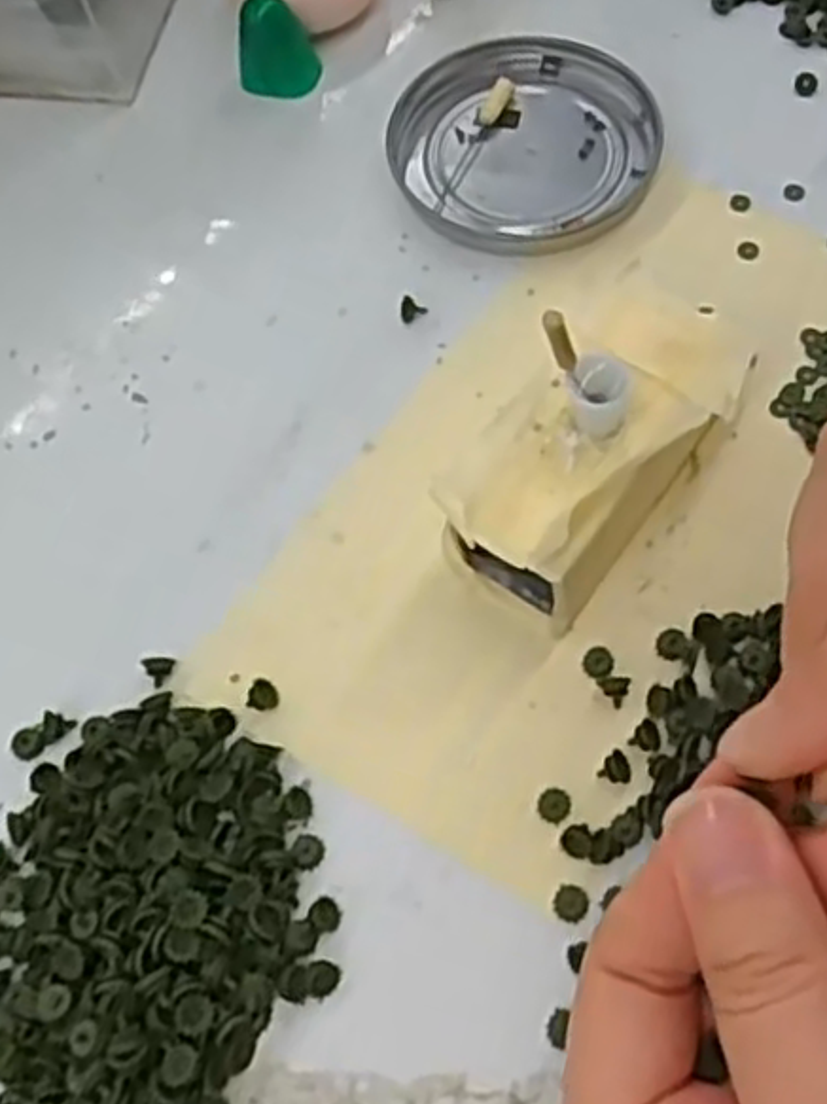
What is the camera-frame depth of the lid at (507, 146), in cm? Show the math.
Opposite edges: (386, 146), (663, 146)
Physical size across the line of sight ≈ 8.3 cm
Apparent size = 663 - 386 = 277 px
Focal length ≈ 1200 px
Distance from the camera = focal length * physical size / apparent size = 1200 * 8.3 / 277 = 36.0 cm
